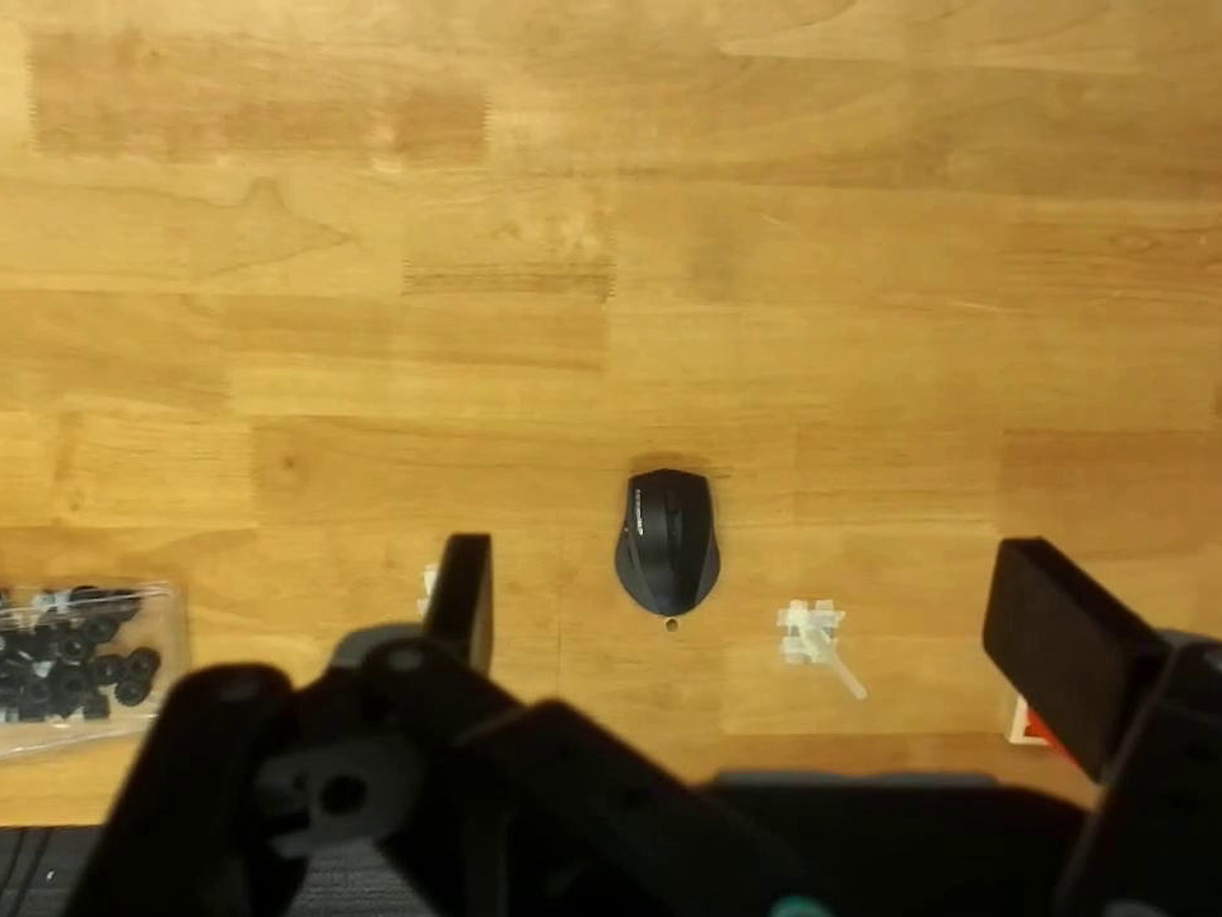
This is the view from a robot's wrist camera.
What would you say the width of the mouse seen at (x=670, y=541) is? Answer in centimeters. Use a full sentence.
From the image, the width of the mouse seen at (x=670, y=541) is estimated at 6.6cm.

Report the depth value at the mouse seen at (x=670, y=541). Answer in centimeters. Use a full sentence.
Relative to the camera, the mouse seen at (x=670, y=541) sits at a depth of 60.8cm.

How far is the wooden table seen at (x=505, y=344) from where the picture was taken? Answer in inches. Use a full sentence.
From where the picture was taken, the wooden table seen at (x=505, y=344) is about 23.9in away.

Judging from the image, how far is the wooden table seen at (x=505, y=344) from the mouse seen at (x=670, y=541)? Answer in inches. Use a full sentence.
Between the wooden table seen at (x=505, y=344) and the mouse seen at (x=670, y=541), the distance is 6.6in.

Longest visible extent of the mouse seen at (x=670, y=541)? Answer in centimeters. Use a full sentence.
In real life, the mouse seen at (x=670, y=541) is about 10.4cm long.

